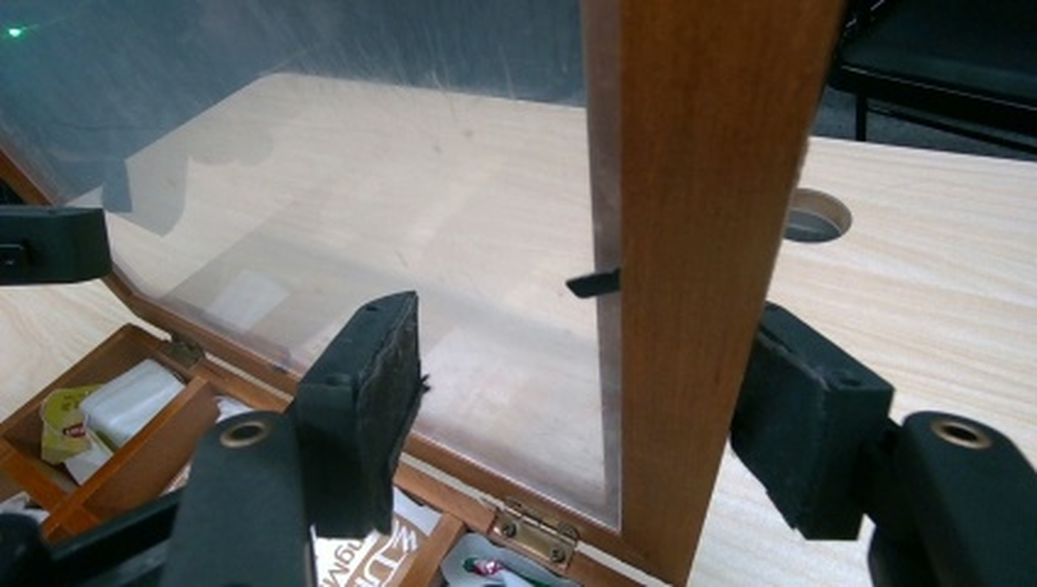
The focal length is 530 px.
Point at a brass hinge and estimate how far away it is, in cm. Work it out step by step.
Pixel: (534, 534)
Edges: (494, 517), (572, 552)
Apparent size = sqrt((572 - 494)**2 + (552 - 517)**2) = 85 px
True size ~ 2.5 cm
Depth = focal length * true size / apparent size = 530 * 2.5 / 85 = 15.6 cm
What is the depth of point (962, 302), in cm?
24.8
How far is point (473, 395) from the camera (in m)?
0.12
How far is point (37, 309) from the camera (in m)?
0.35
